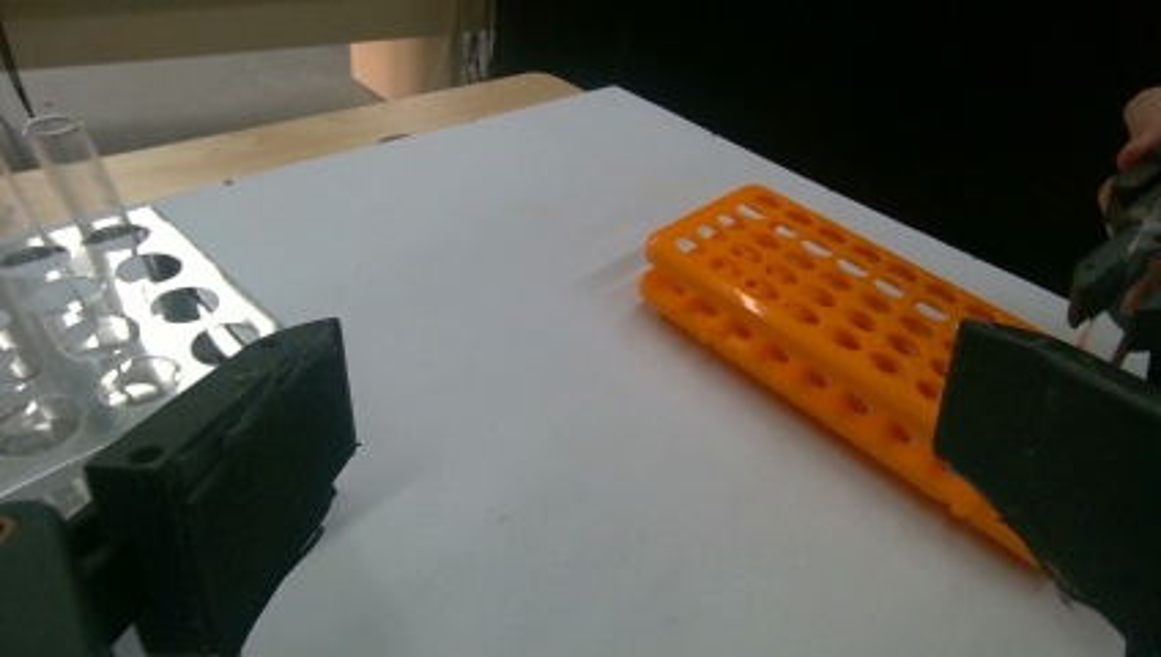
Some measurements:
- the test tube at 58,138 distance to camera: 179 millimetres
- the test tube at 58,138 measured width: 16 millimetres
- camera-to-orange rack at 833,318 distance: 289 millimetres
